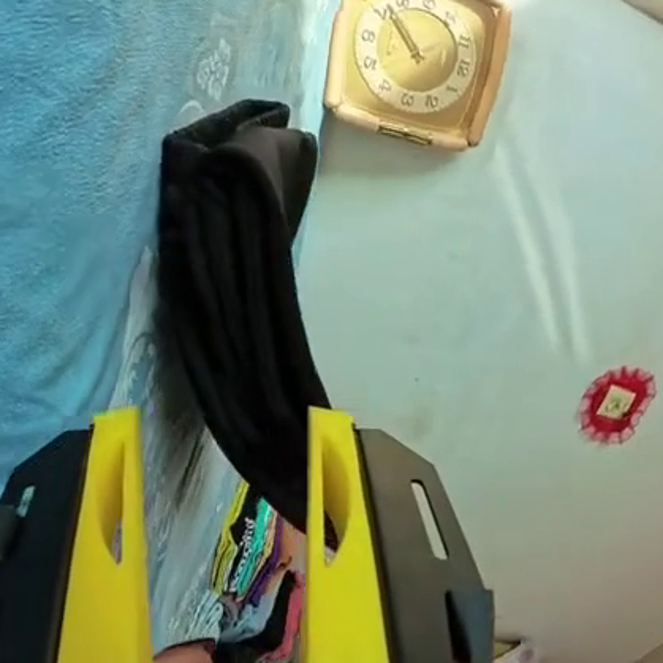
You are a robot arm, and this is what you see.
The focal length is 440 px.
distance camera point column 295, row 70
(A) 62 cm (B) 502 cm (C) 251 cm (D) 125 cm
A

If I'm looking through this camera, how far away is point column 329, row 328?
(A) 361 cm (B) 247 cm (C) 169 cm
C

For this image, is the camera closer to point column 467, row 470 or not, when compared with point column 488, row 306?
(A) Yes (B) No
B

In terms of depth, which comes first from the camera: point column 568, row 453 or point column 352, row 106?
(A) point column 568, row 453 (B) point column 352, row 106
B

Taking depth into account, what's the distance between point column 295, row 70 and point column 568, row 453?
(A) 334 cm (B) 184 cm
B

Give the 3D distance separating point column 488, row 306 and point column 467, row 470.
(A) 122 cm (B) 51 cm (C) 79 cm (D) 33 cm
C

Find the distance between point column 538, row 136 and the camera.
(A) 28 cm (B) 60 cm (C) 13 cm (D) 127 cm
D

